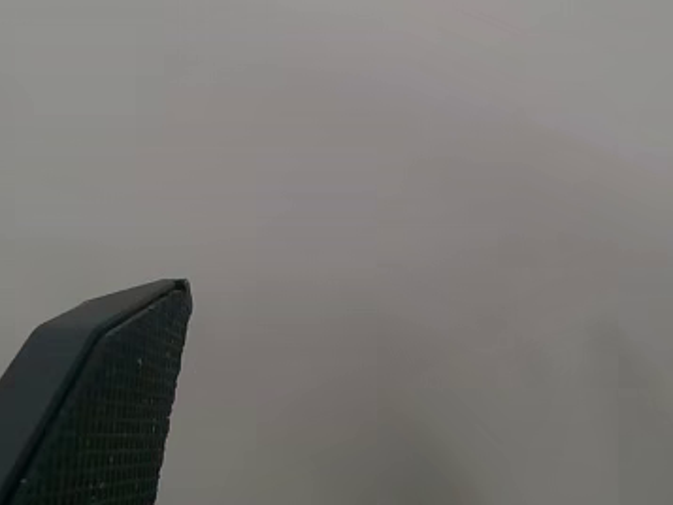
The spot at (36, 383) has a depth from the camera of 7 cm.
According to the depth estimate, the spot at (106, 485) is 7 cm from the camera.
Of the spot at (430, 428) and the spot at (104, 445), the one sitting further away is the spot at (430, 428).
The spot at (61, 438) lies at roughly 6 cm from the camera.
